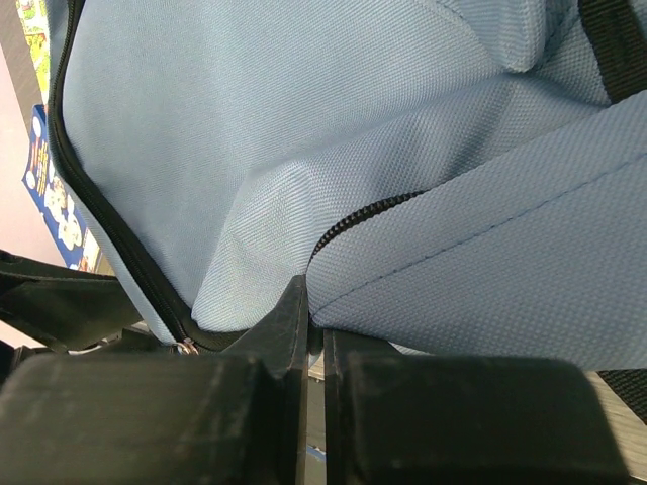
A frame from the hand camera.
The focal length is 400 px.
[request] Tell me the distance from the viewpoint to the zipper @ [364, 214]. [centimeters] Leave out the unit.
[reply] 11.4
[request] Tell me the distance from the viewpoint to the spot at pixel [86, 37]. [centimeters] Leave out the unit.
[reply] 24.1
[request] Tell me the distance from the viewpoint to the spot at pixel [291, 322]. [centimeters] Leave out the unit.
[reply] 10.0
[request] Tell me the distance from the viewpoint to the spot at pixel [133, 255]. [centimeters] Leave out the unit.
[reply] 20.5
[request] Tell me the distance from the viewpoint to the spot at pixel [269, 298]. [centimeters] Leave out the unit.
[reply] 15.4
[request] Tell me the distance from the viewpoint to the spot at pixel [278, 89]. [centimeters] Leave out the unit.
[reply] 17.8
